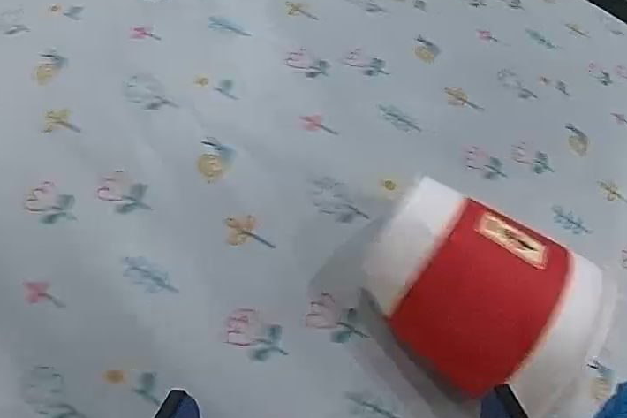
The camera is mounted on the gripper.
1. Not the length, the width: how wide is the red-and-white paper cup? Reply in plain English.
Somewhere near 6.5 cm.
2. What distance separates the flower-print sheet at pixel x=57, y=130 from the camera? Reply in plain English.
The flower-print sheet sits about 21.2 cm away.
